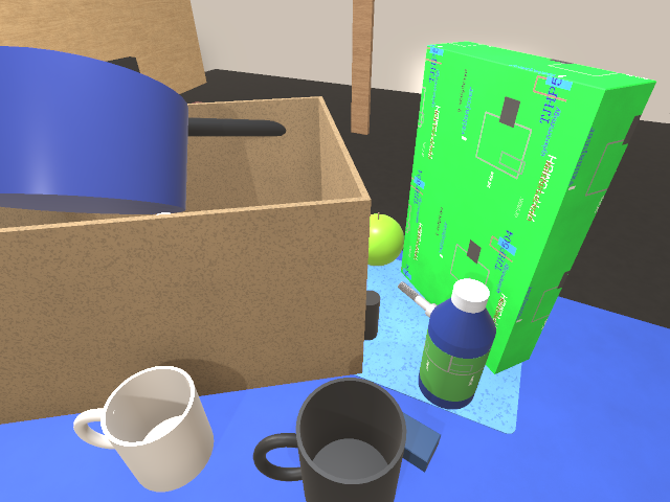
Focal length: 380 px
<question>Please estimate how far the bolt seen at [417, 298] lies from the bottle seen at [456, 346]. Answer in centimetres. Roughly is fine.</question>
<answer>17</answer>
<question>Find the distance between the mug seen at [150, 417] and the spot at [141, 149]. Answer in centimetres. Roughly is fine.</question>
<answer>25</answer>
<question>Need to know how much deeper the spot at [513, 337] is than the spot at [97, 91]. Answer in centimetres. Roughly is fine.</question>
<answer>7</answer>
